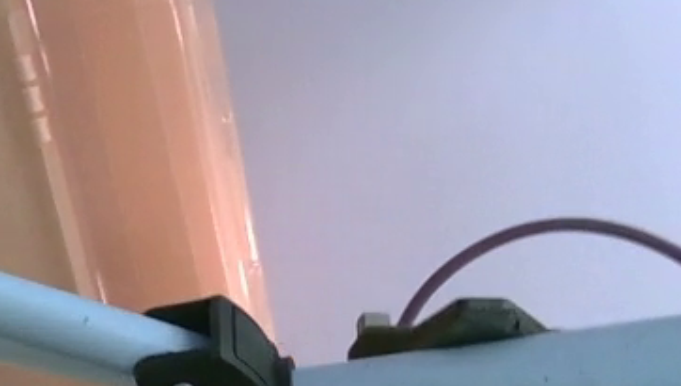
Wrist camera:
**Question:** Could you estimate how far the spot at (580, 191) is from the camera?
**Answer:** 0.799 metres

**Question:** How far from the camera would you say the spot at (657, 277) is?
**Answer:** 0.797 metres

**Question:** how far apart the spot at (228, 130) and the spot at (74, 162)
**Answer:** 0.152 metres

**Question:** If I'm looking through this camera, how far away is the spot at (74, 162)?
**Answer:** 0.527 metres

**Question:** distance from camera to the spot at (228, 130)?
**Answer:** 0.648 metres

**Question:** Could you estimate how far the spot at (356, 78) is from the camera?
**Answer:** 0.804 metres

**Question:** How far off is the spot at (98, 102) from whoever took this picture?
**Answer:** 0.523 metres

